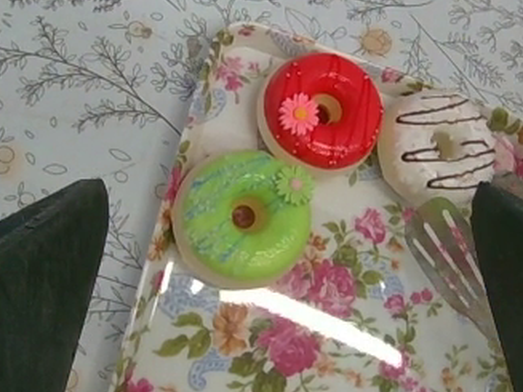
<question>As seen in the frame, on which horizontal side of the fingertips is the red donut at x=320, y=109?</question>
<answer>right</answer>
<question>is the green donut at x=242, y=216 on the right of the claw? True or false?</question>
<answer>false</answer>
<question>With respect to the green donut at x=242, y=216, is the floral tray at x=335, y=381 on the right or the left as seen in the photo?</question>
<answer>right</answer>
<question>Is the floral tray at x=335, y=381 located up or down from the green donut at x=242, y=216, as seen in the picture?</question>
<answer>down</answer>
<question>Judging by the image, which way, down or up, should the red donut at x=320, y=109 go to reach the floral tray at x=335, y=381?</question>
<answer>down</answer>
